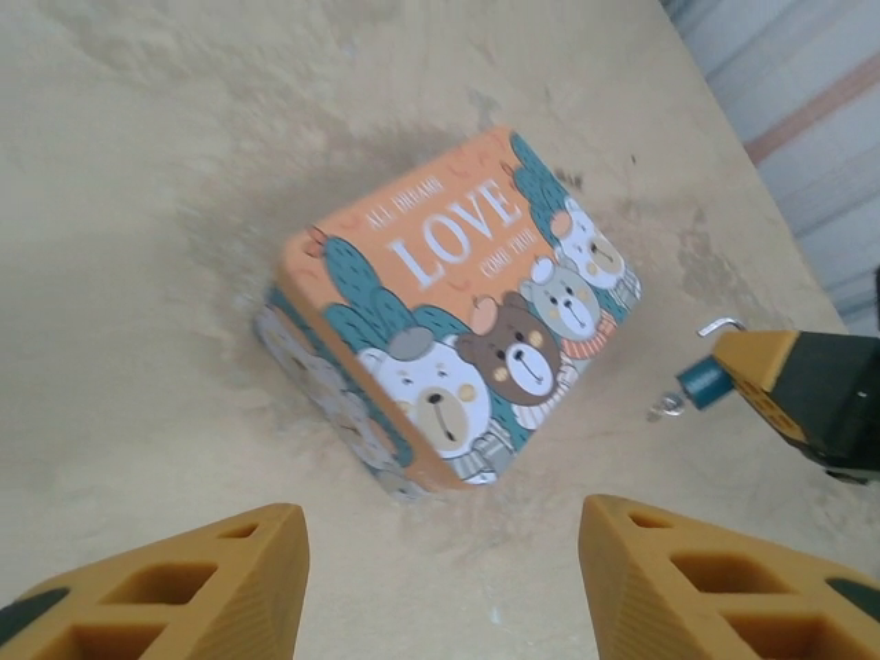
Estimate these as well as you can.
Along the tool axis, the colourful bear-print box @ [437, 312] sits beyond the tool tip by 0.148 metres.
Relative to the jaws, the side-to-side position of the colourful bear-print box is 0.003 metres to the left.
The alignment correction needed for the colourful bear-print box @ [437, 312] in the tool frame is 0.003 metres to the left and 0.026 metres down.
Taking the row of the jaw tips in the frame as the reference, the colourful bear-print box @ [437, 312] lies above it.
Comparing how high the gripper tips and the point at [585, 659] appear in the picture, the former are higher.
